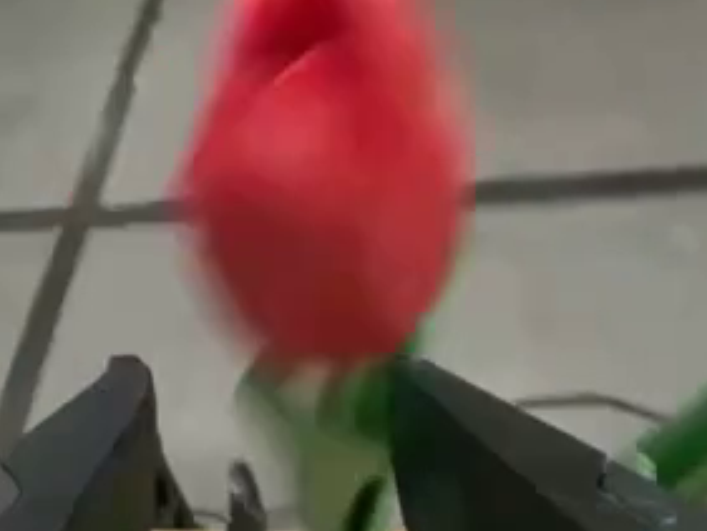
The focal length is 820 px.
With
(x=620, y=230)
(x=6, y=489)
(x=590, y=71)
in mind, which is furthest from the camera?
(x=590, y=71)

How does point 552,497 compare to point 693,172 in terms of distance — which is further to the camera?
point 693,172

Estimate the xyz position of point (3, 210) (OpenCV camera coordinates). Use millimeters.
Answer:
(-837, -133, 1844)

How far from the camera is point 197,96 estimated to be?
205.9cm

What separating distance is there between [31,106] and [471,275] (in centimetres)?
128.4

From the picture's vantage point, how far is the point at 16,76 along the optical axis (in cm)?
222.5

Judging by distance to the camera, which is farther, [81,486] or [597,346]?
[597,346]

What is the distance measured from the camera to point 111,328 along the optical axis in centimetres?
157.5

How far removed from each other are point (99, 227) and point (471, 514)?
1.785 metres

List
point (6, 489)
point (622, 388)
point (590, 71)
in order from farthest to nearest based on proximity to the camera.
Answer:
point (590, 71) → point (622, 388) → point (6, 489)

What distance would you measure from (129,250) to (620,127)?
1074 mm

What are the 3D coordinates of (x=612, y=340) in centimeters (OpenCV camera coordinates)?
(42.7, 12.7, 148.2)

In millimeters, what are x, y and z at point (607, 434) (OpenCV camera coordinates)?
(385, 262, 1366)

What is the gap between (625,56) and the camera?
78.68 inches

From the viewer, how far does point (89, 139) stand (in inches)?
78.25

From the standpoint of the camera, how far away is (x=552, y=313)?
1.533 meters

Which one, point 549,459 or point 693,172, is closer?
point 549,459

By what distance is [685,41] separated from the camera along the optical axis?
2.010 m

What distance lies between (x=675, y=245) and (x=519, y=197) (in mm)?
293

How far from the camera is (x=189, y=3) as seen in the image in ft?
7.729

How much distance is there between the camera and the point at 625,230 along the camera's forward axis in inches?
64.86

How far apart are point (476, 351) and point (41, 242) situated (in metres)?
0.970

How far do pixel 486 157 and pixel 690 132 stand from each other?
0.403 meters
